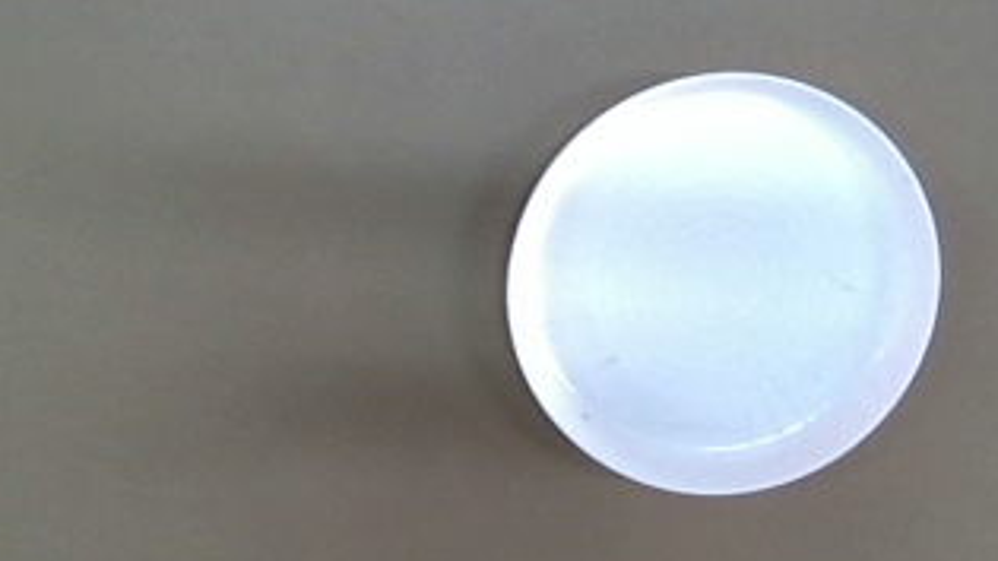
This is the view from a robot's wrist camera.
Grasp planning: width of the white plate @ (727, 251)?
[a] 5 in
[b] 7 in
Answer:
b
